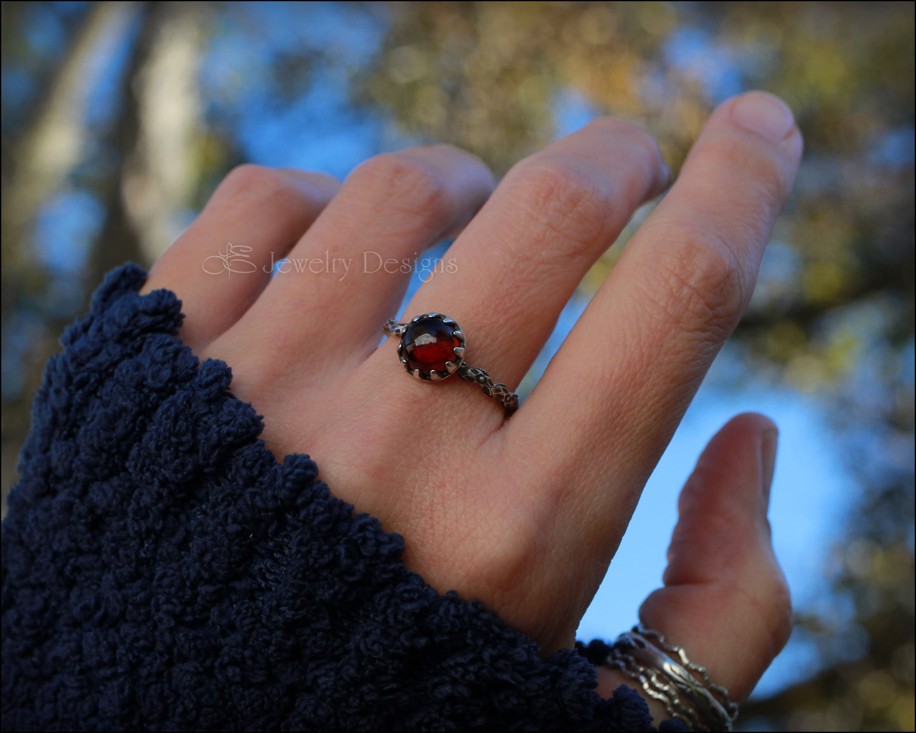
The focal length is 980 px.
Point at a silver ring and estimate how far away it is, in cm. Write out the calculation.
Pixel: (442, 354)
Endpoints: (387, 321), (518, 405)
Size in the image = √((518 - 387)² + (405 - 321)²) = 156 px
Physical size ≈ 2.0 cm
Distance = focal length · physical size / size in the image = 980 · 2.0 / 156 = 12.6 cm
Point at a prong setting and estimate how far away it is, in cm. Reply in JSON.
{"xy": [444, 360], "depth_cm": 12.3}
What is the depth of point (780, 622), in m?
0.137
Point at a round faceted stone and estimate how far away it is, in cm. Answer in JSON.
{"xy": [430, 345], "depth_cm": 12.3}
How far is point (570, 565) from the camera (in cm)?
11.9
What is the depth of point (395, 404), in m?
0.124
